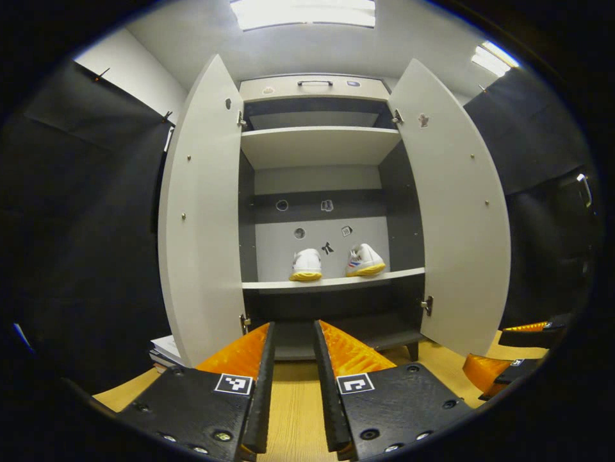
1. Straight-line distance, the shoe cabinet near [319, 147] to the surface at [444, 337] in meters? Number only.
0.669
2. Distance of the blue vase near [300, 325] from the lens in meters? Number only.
not in the image
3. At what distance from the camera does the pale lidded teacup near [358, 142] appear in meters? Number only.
not found
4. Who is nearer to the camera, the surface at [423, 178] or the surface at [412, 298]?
surface at [423, 178]
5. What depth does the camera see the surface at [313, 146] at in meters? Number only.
0.577
